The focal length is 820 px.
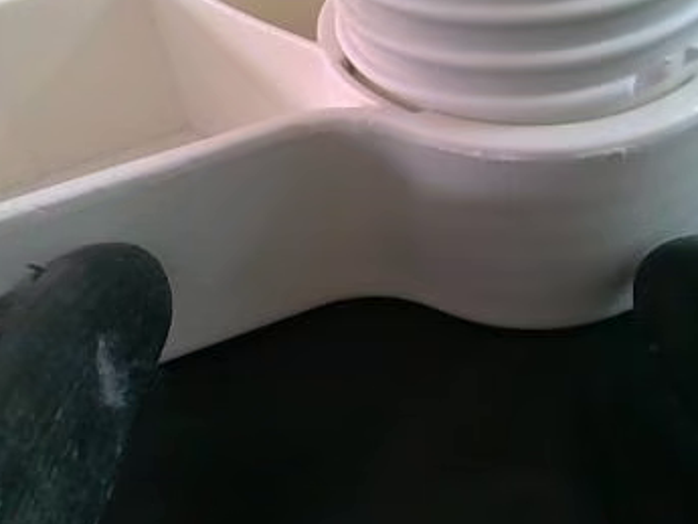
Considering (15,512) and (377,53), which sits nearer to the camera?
(15,512)

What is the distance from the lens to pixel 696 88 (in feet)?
0.29

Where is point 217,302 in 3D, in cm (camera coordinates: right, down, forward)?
(-1.7, 0.5, 10.7)

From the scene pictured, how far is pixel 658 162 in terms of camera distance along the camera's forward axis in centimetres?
8.9

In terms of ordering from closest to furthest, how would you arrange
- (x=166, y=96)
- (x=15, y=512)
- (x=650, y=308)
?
(x=15, y=512)
(x=650, y=308)
(x=166, y=96)

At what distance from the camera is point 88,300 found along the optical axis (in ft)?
0.26

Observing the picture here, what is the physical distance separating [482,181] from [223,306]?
0.04 metres

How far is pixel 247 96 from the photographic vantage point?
4.65 inches

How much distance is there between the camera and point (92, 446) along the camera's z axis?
0.249 feet

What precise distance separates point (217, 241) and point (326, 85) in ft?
0.07

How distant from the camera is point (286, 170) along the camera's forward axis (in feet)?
0.32

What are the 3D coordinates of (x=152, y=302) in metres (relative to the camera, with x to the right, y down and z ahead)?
(-0.021, 0.004, 0.088)

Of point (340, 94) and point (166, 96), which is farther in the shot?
point (166, 96)

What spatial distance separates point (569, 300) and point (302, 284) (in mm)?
35

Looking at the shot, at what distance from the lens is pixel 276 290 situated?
0.360 feet

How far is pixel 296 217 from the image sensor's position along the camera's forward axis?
10.4cm

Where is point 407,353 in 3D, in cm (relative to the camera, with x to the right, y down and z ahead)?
(0.8, 1.2, 11.2)

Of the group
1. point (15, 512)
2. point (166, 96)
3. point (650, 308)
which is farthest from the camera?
point (166, 96)

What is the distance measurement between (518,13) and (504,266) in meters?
0.04

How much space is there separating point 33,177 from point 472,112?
85 mm

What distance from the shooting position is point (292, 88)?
103mm

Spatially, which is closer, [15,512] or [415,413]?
[15,512]
